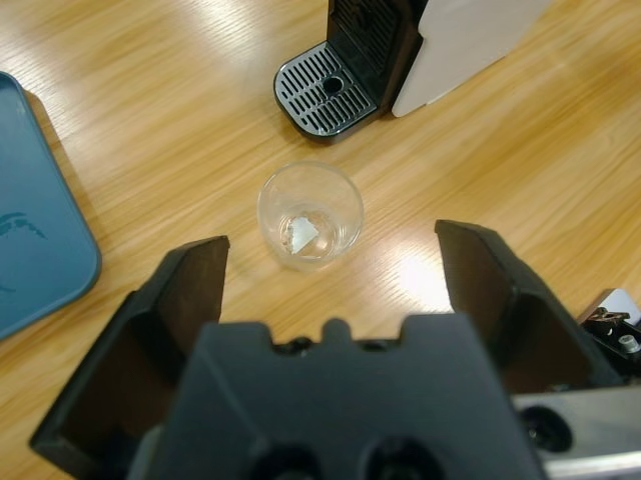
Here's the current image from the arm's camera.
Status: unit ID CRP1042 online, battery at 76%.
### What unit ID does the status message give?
CRP1042

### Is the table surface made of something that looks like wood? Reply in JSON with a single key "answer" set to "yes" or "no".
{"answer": "yes"}

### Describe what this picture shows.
A dark gripper with two open fingers is held over a wooden table that has a clear cup, part of a blue tray and part of a black and white machine on it.

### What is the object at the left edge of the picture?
It is a blue tray with rounded corners.

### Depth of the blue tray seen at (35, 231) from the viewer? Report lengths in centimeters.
Looks like 25.2 cm.

